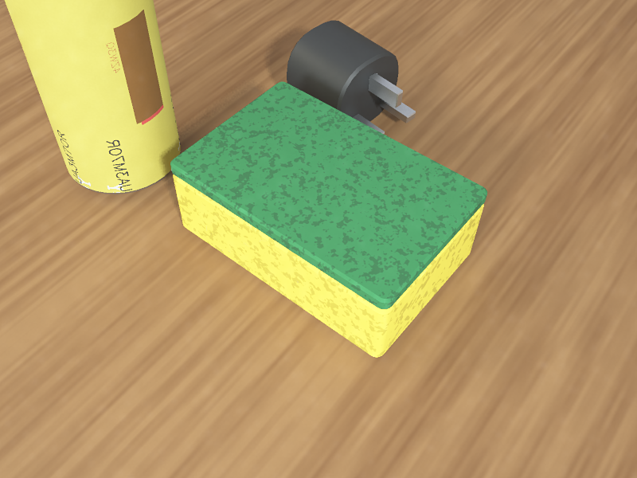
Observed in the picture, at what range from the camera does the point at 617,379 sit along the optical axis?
0.26m

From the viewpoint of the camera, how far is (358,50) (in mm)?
322

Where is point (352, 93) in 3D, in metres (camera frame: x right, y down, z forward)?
(0.016, -0.068, 0.322)

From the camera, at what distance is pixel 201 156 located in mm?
275

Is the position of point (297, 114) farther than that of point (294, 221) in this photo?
Yes

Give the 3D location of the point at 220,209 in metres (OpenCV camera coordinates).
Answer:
(-0.038, -0.012, 0.268)

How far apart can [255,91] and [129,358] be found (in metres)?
0.17

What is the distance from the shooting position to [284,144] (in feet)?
0.92

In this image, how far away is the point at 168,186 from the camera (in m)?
0.32

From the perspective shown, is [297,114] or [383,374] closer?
[383,374]

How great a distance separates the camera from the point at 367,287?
0.773ft

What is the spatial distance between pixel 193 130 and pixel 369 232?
13.3 centimetres

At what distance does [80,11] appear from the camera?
240mm

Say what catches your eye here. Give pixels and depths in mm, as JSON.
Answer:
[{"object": "sponge", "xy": [329, 213], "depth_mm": 257}]

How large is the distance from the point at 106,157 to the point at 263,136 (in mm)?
68

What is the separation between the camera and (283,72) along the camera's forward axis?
37.5 cm

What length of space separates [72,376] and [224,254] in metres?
0.08

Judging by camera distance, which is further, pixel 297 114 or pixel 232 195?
pixel 297 114
